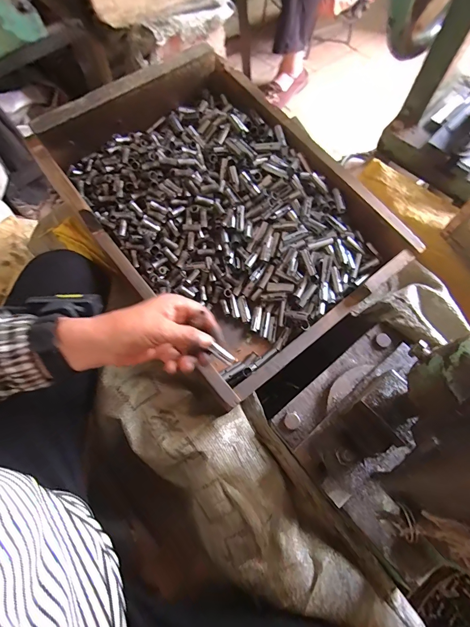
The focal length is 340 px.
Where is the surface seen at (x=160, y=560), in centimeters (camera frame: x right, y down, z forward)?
(-14.9, 49.6, 67.9)

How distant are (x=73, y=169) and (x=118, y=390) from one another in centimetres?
33.8

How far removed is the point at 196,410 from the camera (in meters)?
0.45

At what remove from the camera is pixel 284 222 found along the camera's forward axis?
485 mm

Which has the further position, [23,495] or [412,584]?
[412,584]

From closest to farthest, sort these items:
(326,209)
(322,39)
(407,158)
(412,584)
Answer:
(412,584)
(326,209)
(407,158)
(322,39)

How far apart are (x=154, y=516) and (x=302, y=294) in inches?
22.83

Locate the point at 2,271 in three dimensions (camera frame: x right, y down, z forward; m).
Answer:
(-0.457, -0.083, 0.665)

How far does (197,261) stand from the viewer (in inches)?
19.46

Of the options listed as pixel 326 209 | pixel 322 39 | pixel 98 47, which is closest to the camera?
pixel 326 209

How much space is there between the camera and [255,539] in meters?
0.39

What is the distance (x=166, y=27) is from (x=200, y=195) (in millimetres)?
628

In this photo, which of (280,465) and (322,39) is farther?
(322,39)

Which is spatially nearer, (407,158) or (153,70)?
(153,70)

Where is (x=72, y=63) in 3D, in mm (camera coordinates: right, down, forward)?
(-543, -833, 1128)

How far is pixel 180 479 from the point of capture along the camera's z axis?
0.44 metres

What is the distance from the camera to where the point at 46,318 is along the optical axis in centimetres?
33.4

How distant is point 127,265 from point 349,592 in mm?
468

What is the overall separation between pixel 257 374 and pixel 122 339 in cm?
17.0

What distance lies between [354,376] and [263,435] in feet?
0.46

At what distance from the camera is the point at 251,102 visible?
0.54 m

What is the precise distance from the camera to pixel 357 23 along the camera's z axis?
1.38 metres

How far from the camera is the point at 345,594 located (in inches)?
14.04
